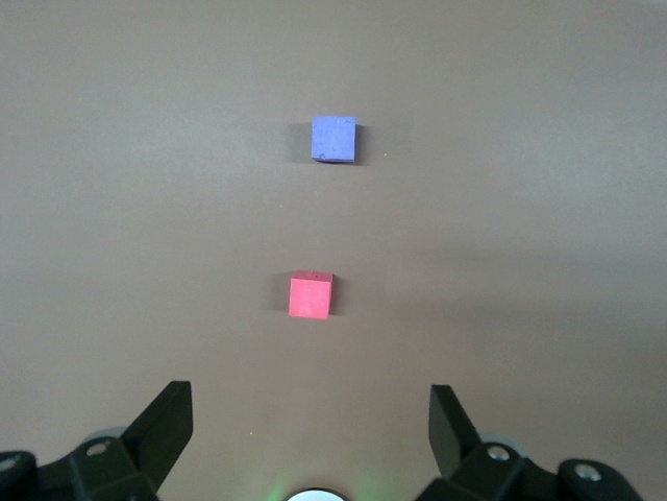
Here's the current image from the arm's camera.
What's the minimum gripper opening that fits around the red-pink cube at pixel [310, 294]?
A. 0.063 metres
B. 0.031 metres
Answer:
A
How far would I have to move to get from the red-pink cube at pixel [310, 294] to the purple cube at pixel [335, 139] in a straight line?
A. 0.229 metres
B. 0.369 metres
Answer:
A
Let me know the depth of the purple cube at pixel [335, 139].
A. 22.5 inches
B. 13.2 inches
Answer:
A
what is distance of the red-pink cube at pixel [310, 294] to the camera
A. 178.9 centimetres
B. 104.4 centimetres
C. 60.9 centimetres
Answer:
C
